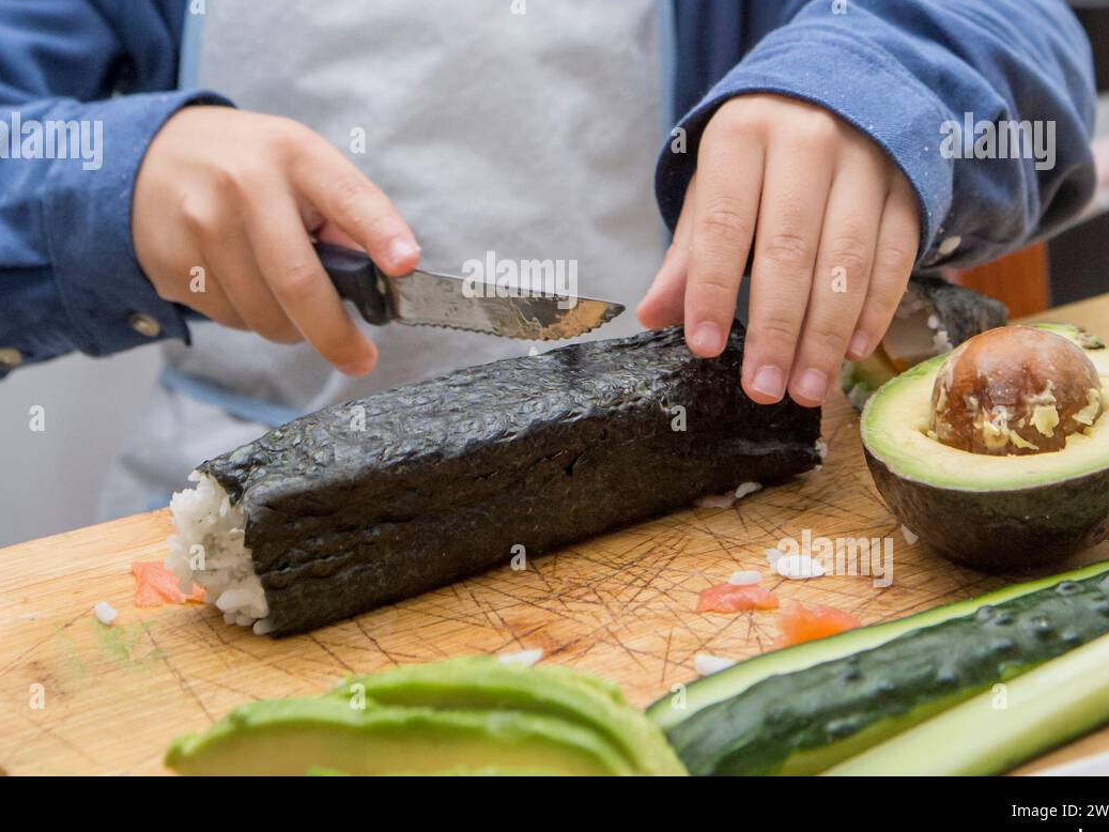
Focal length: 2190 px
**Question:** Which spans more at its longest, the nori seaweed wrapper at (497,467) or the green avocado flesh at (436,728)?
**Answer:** the nori seaweed wrapper

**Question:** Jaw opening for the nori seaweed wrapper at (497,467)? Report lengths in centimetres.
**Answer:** roughly 5.5 cm

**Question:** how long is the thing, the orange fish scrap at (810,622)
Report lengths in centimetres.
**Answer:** roughly 2.2 cm

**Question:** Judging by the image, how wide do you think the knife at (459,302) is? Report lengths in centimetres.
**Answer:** roughly 1.6 cm

